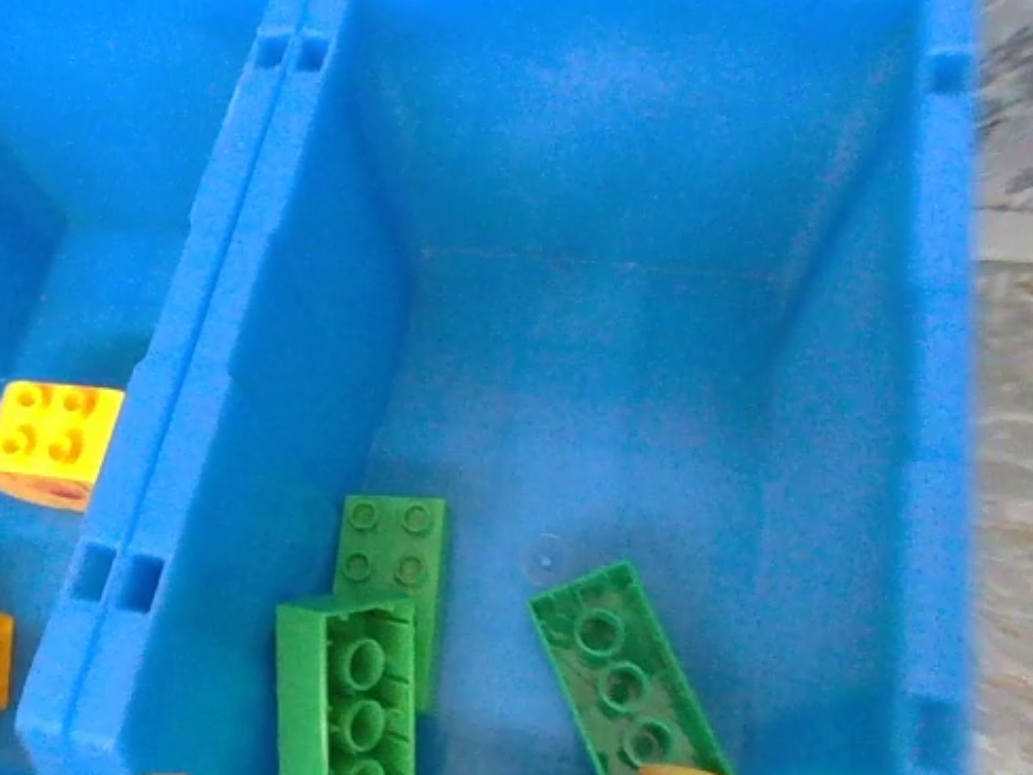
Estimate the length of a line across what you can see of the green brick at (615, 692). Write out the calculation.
Real span: about 3.2 cm
Endpoints: (571, 712), (677, 665)
Span in pixels = sqrt((677 - 571)^2 + (712 - 665)^2) = 116 px
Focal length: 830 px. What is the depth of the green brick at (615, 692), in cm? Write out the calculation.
Depth = focal length * real span / span in pixels = 830 * 3.2 / 116 = 22.9 cm
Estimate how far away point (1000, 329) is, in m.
0.266
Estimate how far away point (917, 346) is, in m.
0.153
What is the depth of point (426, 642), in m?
0.247
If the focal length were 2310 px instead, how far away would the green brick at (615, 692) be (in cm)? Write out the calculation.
Depth = focal length * real span / span in pixels = 2310 * 3.2 / 116 = 63.7 cm
